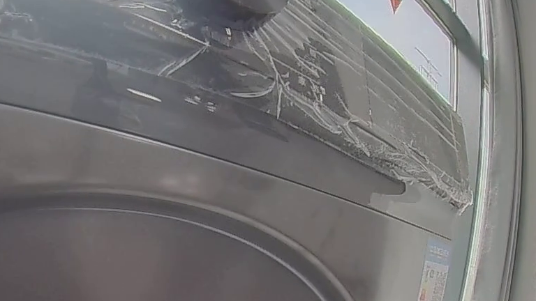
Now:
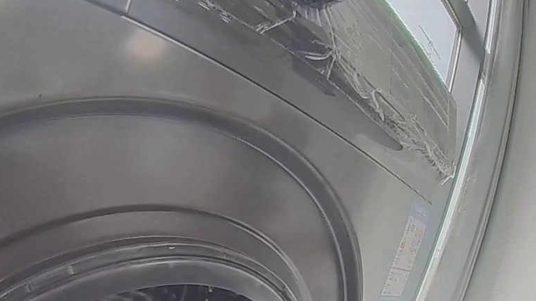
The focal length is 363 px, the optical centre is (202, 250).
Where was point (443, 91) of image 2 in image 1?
[445, 109]
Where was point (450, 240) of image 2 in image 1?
[482, 258]
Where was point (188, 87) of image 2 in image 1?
[70, 168]
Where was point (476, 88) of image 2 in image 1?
[481, 99]
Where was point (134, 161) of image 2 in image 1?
[20, 272]
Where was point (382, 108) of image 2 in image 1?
[364, 141]
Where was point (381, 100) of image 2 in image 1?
[361, 132]
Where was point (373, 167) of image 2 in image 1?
[366, 215]
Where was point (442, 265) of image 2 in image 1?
[478, 286]
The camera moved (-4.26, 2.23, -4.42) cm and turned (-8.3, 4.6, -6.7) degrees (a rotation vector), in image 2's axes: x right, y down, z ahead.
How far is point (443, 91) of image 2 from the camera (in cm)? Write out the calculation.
Same point in image 1: (445, 109)
Lens distortion: too large to triangulate
Depth ≈ 30.7 cm
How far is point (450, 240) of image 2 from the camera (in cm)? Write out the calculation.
Same point in image 1: (482, 258)
Lens distortion: too large to triangulate
Depth ≈ 185.2 cm
